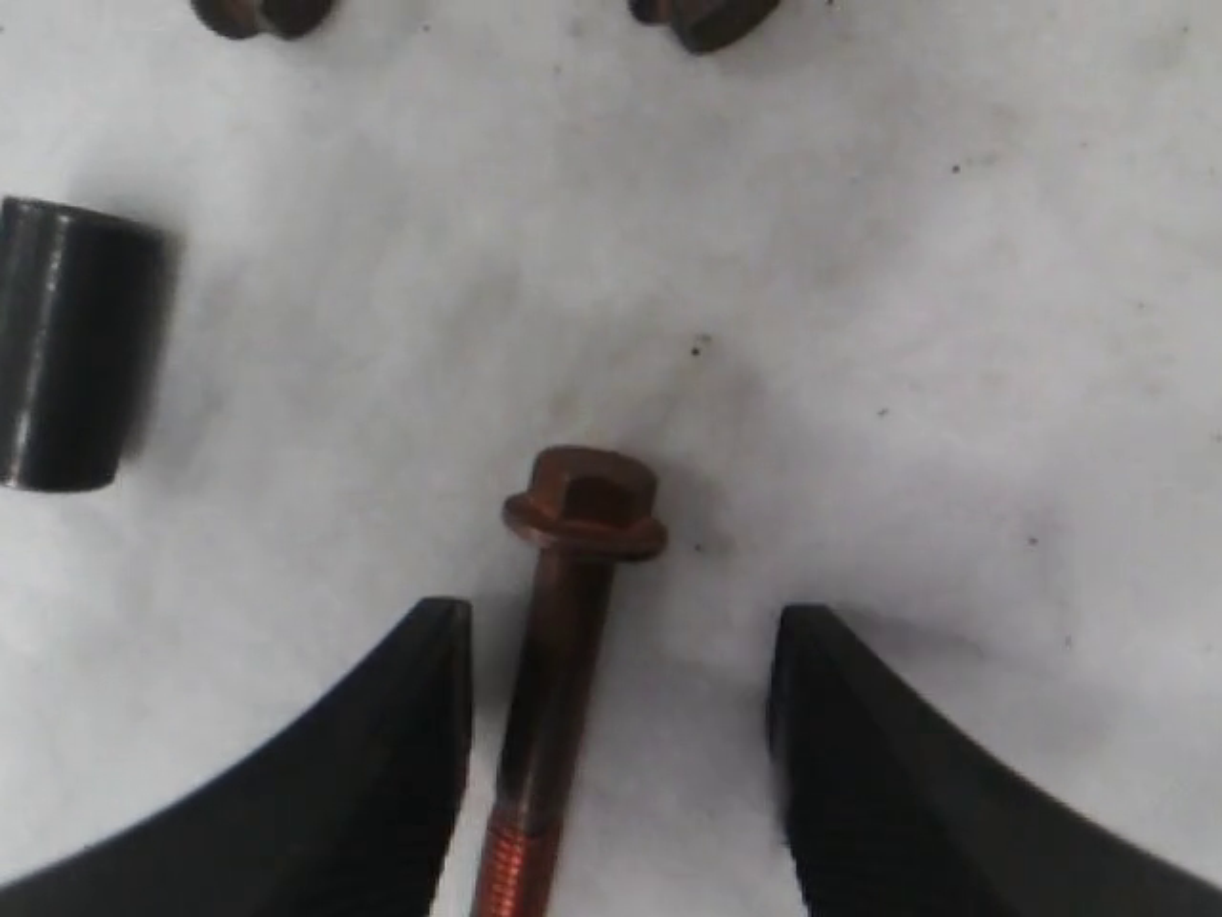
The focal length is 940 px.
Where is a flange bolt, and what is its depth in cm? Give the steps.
Location: (575, 633)
Edges: (559, 855), (590, 449)
Span in pixels = √((590 − 559)² + (855 − 449)²) = 407 px
True span ≈ 5.5 cm
Depth = focal length × true span / span in pixels = 940 × 5.5 / 407 = 12.7 cm
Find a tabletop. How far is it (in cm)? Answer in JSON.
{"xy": [917, 344], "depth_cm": 11.7}
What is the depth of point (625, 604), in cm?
12.3
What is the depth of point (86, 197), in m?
0.124
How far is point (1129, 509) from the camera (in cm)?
11.7
